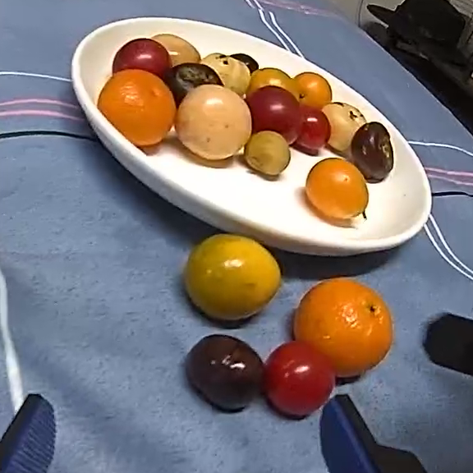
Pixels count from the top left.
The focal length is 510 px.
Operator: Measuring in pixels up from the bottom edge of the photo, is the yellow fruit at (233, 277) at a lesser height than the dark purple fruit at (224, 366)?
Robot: no
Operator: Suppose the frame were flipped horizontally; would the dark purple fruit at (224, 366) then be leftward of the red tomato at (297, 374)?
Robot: no
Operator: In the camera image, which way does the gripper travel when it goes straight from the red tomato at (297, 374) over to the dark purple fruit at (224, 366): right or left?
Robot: left
